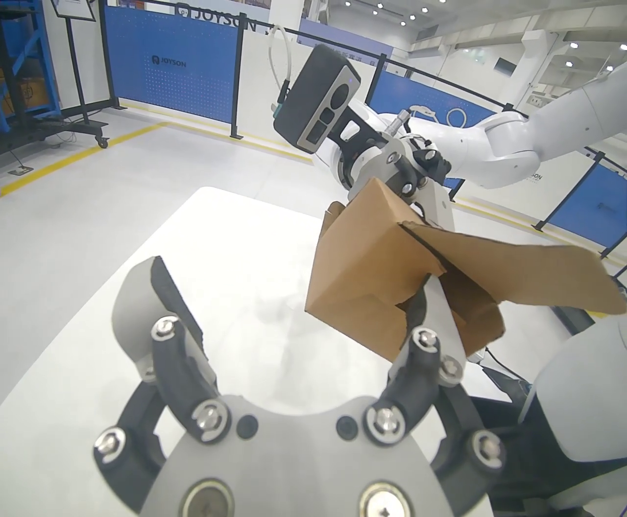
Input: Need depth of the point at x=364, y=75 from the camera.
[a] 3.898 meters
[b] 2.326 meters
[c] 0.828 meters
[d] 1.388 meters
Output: b
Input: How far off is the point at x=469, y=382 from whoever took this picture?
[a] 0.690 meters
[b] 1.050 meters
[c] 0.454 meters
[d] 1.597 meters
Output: a
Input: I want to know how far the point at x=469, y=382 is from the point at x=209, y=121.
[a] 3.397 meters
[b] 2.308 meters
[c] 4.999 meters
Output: a
